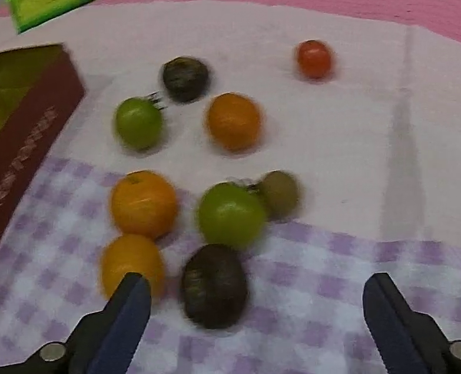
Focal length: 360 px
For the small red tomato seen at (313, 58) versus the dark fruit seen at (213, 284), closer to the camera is the dark fruit.
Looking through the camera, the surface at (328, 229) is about 195 mm away.
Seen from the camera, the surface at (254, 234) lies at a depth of 178 mm.
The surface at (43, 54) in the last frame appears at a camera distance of 285 mm.
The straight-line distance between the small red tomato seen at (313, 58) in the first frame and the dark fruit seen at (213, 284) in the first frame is 184 mm.
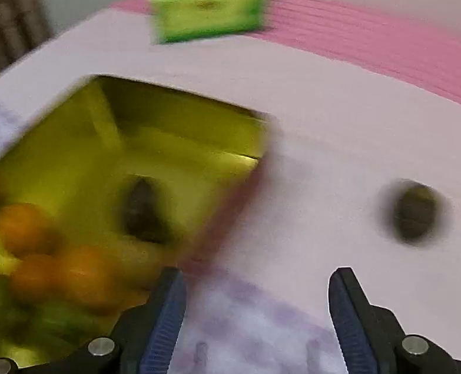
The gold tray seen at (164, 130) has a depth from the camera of 295 mm.
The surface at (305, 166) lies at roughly 259 mm from the camera.
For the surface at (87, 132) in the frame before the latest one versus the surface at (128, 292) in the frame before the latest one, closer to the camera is the surface at (128, 292) in the frame before the latest one.
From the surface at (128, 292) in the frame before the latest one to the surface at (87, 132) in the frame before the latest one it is 208 mm.
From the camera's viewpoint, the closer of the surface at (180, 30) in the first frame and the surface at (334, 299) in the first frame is the surface at (334, 299) in the first frame.
